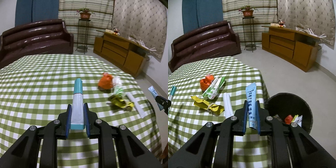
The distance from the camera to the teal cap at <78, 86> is 14.0 cm.
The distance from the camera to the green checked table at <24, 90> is 19.1 cm.
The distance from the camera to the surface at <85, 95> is 20.9 cm.
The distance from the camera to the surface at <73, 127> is 9.6 cm.
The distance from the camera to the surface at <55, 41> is 159.0 cm.
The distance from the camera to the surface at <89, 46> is 210.4 cm.
